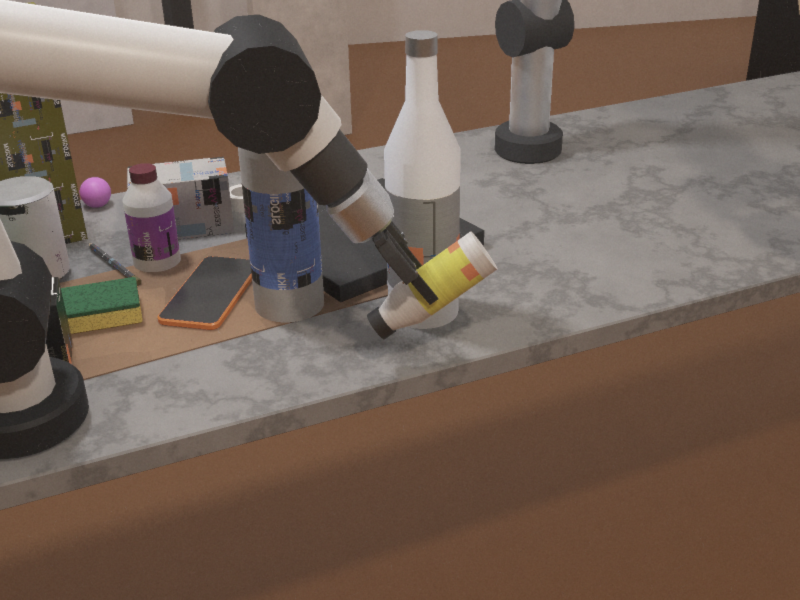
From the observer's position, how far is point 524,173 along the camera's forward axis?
1397 mm

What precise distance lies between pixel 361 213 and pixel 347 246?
29.6cm

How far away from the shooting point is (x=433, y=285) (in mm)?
936

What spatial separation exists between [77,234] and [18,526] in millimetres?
698

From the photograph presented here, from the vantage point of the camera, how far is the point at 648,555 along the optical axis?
1.610 meters

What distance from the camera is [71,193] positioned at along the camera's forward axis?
3.969 ft

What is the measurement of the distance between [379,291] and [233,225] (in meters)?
0.241

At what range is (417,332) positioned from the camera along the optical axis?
1.047 m

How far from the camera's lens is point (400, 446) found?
73.20 inches

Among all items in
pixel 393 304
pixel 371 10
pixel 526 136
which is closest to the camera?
pixel 393 304

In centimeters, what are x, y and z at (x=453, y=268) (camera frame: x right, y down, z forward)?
(5.0, -2.9, 93.2)

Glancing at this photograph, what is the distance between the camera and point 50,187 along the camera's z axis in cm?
111.5

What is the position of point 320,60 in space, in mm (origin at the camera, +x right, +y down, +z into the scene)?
(-244, -735, 3063)

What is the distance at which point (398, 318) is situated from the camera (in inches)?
37.39

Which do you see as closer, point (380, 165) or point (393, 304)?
point (393, 304)

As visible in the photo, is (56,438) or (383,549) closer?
(56,438)

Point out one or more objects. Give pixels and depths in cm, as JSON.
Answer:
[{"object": "sponge", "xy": [102, 305], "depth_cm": 105.2}]

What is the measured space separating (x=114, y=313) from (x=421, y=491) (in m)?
0.840
